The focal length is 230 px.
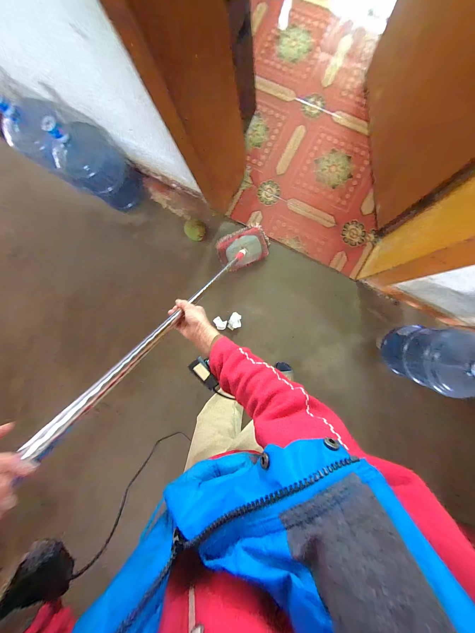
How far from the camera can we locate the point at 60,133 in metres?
0.935

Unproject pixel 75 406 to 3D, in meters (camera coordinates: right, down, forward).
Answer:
(-0.204, 0.114, 0.286)

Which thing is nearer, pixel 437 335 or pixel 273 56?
pixel 437 335

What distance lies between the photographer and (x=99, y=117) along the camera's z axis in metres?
1.055

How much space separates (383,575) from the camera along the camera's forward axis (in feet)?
0.353

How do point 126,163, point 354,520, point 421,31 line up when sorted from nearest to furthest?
point 354,520 < point 421,31 < point 126,163

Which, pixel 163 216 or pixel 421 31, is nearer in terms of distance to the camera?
pixel 421 31

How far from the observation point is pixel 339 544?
0.403 ft

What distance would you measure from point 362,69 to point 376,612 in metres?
1.997

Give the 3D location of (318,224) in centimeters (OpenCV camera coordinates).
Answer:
(44.7, -51.0, 125.7)

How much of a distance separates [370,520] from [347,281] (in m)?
1.283

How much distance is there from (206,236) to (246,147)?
21.90 inches

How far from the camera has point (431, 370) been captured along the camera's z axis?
896 mm

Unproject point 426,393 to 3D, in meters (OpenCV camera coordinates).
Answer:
(1.022, 0.418, 1.228)

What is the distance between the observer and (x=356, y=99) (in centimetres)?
126.1

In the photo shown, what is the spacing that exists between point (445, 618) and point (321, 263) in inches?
51.14

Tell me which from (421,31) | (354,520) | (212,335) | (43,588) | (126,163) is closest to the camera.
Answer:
(354,520)

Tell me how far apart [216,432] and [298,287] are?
0.892m

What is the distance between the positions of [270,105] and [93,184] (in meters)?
1.077

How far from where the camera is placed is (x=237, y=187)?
1.275m

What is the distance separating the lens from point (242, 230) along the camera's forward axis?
1.257 metres

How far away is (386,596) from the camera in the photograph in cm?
10.3

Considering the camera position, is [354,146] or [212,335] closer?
[212,335]
